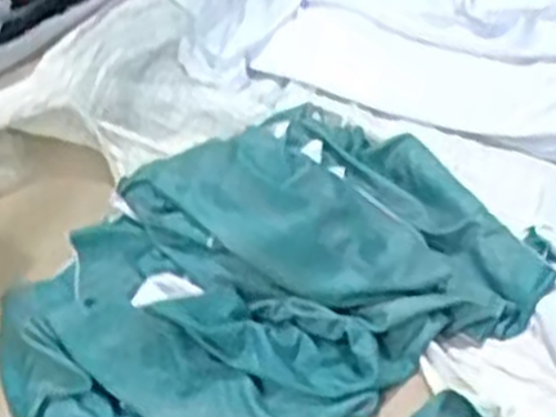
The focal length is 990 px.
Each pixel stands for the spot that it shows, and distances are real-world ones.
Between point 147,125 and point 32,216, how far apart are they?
15.4 cm

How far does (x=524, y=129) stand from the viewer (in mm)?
1041

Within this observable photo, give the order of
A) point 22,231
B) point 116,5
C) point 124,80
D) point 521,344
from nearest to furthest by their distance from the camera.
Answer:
point 521,344 < point 22,231 < point 124,80 < point 116,5

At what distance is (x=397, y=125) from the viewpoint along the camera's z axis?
3.327 feet

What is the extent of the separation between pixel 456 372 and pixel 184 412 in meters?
0.214

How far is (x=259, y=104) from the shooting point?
1.050 m

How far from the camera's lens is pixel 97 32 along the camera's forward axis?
118.7 centimetres

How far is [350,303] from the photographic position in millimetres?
795

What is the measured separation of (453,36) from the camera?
107.6 centimetres

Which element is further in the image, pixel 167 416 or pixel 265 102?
pixel 265 102

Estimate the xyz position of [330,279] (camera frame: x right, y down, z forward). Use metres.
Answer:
(0.042, 0.058, 0.795)

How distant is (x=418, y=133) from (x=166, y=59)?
1.068 feet

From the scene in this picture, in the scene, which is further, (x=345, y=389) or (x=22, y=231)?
(x=22, y=231)

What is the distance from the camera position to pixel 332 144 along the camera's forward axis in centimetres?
97.3

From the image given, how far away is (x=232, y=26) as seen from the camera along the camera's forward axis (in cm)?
121.2

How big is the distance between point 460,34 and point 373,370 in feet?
1.498

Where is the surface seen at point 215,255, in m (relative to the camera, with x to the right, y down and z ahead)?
(-0.050, 0.038, 0.803)

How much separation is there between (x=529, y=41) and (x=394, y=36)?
14.8 cm

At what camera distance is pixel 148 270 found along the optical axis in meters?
0.825

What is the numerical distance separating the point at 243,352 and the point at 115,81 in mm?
445

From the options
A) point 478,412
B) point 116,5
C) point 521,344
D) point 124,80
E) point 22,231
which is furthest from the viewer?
point 116,5

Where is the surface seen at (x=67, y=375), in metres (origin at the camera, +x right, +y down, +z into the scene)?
(-0.164, 0.130, 0.789)
